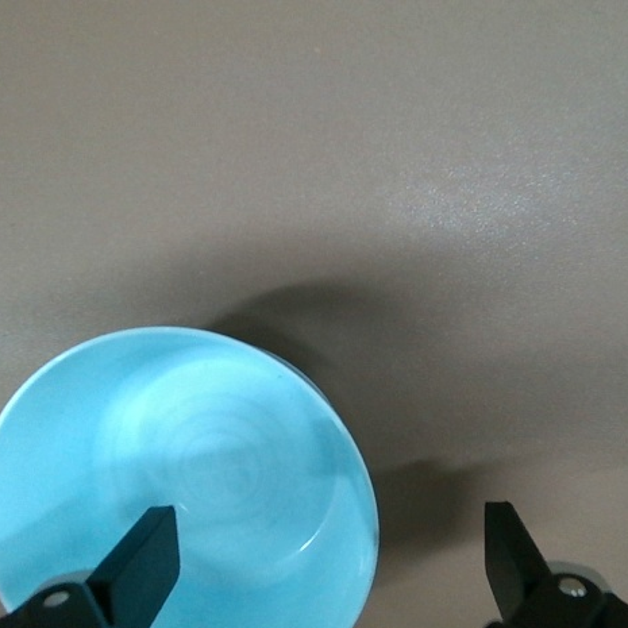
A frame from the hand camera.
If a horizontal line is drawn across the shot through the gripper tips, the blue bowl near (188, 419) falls above it.
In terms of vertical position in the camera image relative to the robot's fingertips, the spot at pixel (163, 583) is further down.
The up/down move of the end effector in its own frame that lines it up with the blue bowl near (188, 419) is 2.1 centimetres up.
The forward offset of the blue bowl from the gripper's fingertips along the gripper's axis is 3.6 centimetres.
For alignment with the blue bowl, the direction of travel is left.
